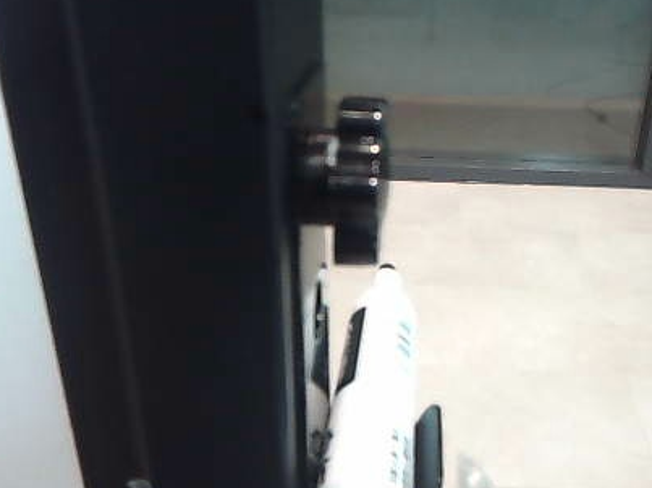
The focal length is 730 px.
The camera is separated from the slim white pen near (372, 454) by 0.4 feet.
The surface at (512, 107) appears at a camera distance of 6.6 feet.
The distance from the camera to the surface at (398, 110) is 6.7 feet.
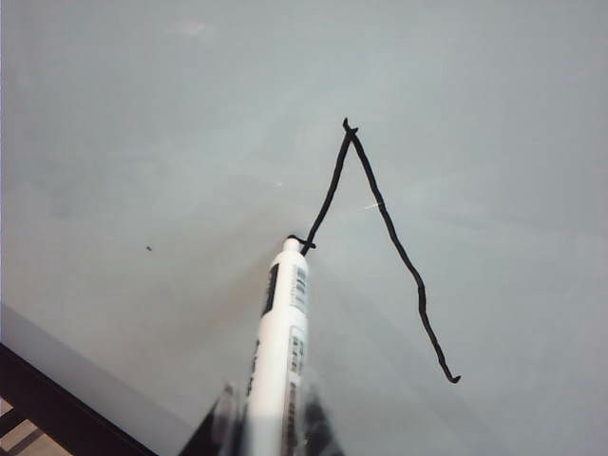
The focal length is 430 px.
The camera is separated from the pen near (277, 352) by 0.4 feet.
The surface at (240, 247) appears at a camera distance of 0.7 feet.
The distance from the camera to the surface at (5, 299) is 1.3 feet.
